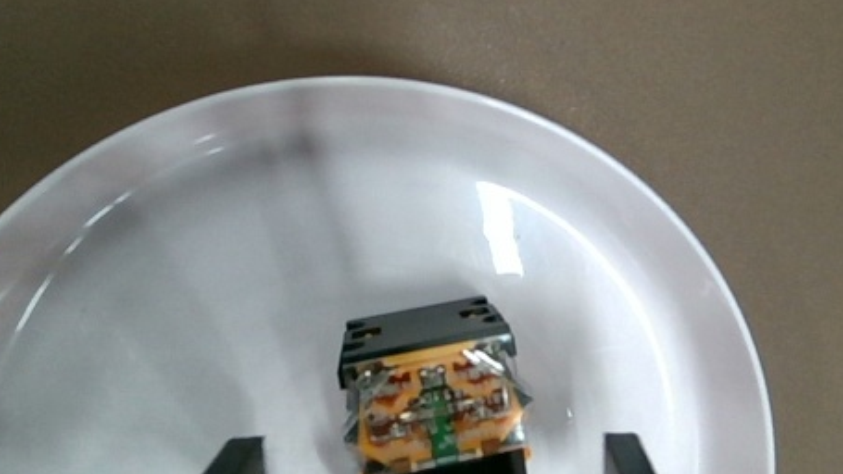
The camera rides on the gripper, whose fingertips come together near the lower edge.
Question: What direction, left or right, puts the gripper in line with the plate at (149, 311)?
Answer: left

